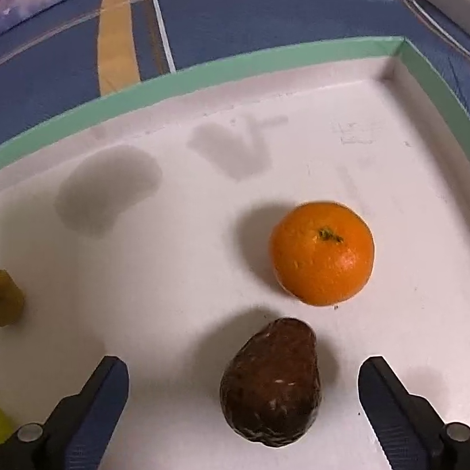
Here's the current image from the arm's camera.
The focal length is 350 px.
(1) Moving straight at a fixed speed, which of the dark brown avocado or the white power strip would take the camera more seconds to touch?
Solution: The white power strip.
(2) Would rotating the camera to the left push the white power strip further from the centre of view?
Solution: Yes.
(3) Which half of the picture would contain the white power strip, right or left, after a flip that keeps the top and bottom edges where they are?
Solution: Left.
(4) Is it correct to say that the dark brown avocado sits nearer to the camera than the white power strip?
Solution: Yes.
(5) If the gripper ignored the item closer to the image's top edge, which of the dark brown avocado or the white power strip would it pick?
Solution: The dark brown avocado.
